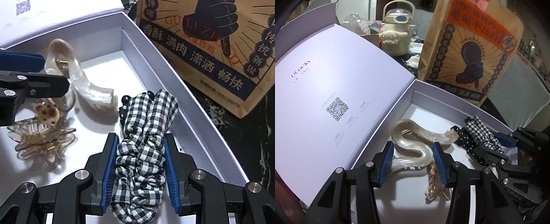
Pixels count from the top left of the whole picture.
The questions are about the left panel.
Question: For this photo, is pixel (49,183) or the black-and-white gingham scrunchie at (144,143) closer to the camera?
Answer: The black-and-white gingham scrunchie at (144,143), I think.

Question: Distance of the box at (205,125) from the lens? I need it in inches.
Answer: Roughly 4.7 inches from the viewpoint.

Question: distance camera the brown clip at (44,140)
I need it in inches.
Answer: Depth: 5.6 inches.

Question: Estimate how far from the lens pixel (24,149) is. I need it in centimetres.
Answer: Somewhere near 14.3 centimetres.

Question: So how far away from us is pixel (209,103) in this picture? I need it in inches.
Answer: It's about 7.4 inches away.

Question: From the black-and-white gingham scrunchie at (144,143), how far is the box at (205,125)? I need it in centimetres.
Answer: About 4.2 centimetres apart.

